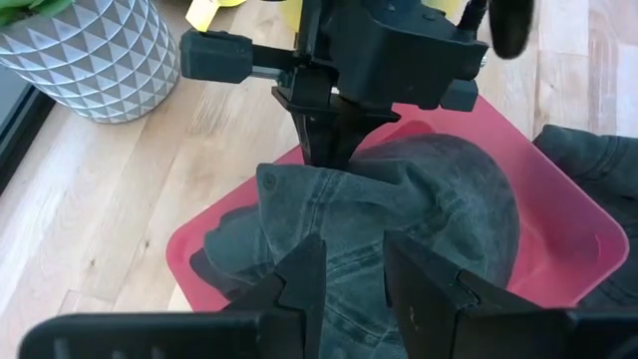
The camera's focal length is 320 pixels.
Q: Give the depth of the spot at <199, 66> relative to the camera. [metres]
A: 0.155
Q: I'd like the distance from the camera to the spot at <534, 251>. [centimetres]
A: 25.8
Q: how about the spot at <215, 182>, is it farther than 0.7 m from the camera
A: No
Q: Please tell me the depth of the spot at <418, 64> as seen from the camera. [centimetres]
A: 13.4
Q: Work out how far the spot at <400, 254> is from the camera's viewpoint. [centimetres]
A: 8.6
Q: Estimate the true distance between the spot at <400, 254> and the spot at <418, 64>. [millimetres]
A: 86
